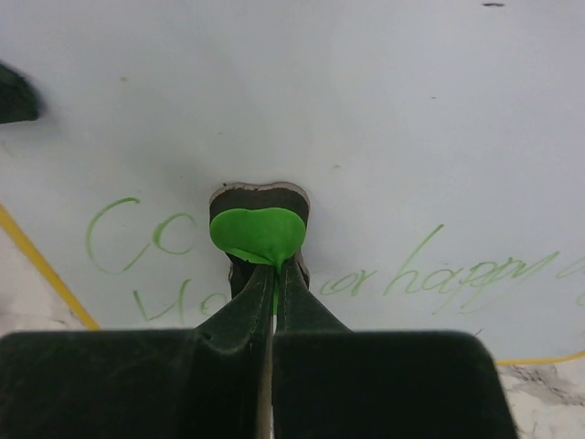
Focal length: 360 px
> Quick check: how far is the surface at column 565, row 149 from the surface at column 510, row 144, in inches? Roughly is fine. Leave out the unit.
1
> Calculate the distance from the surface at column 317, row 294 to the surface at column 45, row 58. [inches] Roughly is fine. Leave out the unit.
6
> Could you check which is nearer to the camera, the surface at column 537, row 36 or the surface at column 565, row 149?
surface at column 537, row 36
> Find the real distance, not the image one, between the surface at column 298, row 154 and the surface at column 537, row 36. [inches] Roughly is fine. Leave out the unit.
3
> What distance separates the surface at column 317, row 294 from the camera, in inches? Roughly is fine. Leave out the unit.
8
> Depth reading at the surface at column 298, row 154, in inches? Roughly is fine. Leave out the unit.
5
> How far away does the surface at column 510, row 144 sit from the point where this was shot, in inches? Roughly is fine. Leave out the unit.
5
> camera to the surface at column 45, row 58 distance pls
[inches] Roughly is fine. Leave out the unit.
4
